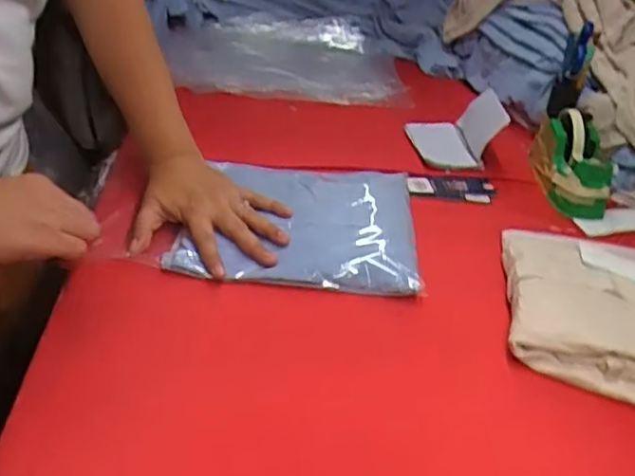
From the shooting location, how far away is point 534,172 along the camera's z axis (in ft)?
2.994

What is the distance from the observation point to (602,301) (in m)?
0.618

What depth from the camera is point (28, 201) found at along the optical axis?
0.533 m

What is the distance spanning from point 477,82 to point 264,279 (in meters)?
0.675

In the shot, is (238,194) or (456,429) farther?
(238,194)

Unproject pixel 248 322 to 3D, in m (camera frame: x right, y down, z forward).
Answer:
(-0.069, 0.085, 0.631)

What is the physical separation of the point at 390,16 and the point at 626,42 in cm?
52.1

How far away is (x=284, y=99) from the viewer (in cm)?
104.1

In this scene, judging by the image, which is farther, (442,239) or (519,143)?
(519,143)

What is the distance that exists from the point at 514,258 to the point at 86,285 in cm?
43.6

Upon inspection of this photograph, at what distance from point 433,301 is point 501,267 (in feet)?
0.293

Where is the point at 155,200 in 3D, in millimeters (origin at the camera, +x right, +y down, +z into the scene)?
(-176, -41, 684)

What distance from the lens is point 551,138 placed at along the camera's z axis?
0.899 meters

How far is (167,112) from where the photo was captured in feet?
2.267

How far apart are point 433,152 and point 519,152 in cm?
15.7

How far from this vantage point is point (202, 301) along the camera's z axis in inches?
24.88

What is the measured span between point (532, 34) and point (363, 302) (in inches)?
26.94

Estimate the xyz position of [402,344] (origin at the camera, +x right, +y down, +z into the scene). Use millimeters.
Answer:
(83, 104, 617)

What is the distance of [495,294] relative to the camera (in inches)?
24.77

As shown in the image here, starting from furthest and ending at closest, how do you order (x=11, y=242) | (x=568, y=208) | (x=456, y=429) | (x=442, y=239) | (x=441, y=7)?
(x=441, y=7) → (x=568, y=208) → (x=442, y=239) → (x=456, y=429) → (x=11, y=242)

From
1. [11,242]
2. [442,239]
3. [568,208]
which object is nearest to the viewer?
[11,242]

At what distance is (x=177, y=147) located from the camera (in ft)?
2.447

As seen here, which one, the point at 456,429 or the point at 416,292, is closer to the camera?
the point at 456,429
